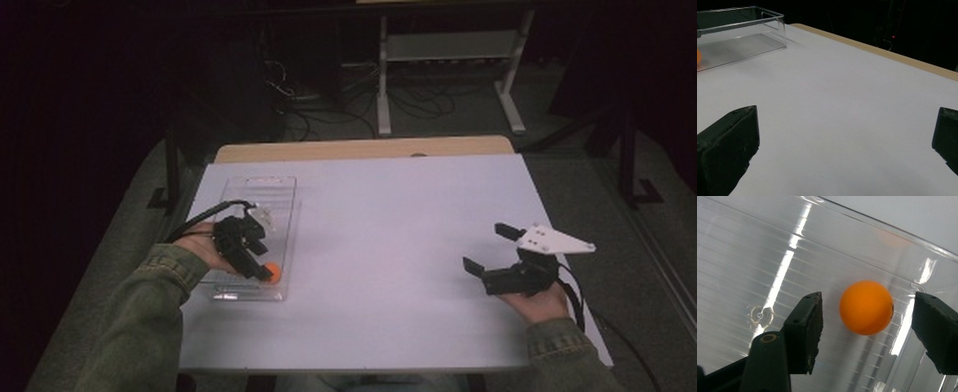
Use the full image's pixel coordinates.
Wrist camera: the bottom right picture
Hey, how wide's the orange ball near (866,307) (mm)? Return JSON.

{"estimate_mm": 39}

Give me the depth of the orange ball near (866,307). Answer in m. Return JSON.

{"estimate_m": 0.119}

